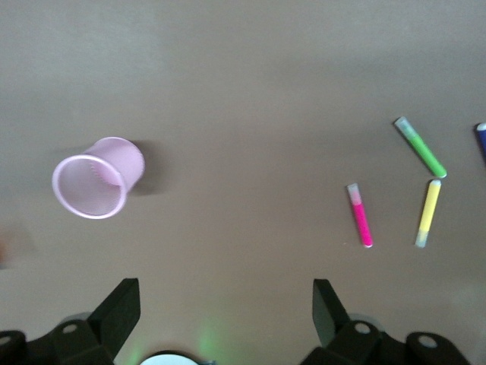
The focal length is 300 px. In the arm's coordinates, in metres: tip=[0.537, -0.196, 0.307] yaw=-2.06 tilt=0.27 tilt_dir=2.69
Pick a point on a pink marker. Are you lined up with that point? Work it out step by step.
Pink marker: pixel (358, 208)
Going straight down, the gripper lands at: (235, 154)
Error right in the image ≈ 0.208 m
Error up in the image ≈ -0.103 m
Image right, in the arm's axes = (cos(yaw), sin(yaw)) = (cos(-2.06), sin(-2.06)) = (-0.470, -0.883)
Image up, in the arm's axes = (-sin(yaw), cos(yaw)) = (0.883, -0.470)
Move = error right × image right + error up × image up = 0.208 × (-0.470, -0.883) + (-0.103) × (0.883, -0.470) = (-0.189, -0.135) m
New position = tip + move = (0.537, -0.196) + (-0.189, -0.135) = (0.348, -0.331) m
Distance to move = √((-0.189)² + (-0.135)²) = 0.232 m
Lined up (within 0.02 m)? 0.232 ≥ 0.02, so no
